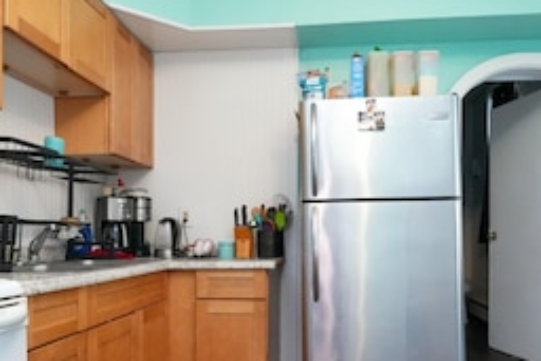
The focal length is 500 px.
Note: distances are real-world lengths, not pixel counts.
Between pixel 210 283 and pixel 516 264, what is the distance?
2363 mm

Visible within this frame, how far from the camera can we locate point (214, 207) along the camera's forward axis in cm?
309

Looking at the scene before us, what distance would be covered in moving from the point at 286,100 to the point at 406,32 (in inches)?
31.4

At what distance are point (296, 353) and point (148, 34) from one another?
208cm

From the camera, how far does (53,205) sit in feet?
8.51

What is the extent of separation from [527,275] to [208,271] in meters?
2.35

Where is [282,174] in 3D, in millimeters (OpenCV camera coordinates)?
(80, -17, 3077)

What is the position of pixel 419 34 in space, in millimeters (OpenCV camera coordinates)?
(886, -833, 3018)

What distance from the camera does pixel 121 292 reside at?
1.95m

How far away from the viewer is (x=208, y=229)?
3.09 m

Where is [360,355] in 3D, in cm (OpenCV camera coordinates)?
(43, 83, 224)

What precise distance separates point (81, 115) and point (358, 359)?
185cm

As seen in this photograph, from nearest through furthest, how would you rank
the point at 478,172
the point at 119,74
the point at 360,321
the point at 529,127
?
1. the point at 360,321
2. the point at 119,74
3. the point at 529,127
4. the point at 478,172

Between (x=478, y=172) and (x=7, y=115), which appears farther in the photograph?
(x=478, y=172)

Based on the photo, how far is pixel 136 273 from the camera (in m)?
2.07

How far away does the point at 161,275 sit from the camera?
243 cm

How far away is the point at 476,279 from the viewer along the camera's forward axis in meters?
5.22

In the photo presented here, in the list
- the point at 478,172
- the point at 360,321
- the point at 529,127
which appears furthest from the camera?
the point at 478,172

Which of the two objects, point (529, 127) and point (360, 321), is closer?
point (360, 321)

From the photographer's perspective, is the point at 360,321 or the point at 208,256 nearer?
the point at 360,321

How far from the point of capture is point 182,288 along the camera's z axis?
2465 mm

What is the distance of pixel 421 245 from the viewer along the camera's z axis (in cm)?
226

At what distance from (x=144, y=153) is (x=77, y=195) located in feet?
1.51
